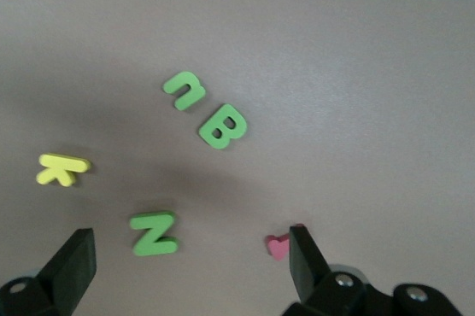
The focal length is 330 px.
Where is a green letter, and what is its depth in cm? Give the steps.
Location: (215, 125)
Edge pixels: (209, 143), (239, 113)
Apparent size = √((239 − 209)² + (143 − 113)²) = 42 px
Physical size ≈ 3.0 cm
Depth = focal length × physical size / apparent size = 330 × 3.0 / 42 = 23.6 cm
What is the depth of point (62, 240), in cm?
24.7
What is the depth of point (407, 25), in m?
0.240
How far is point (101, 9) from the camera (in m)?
0.237
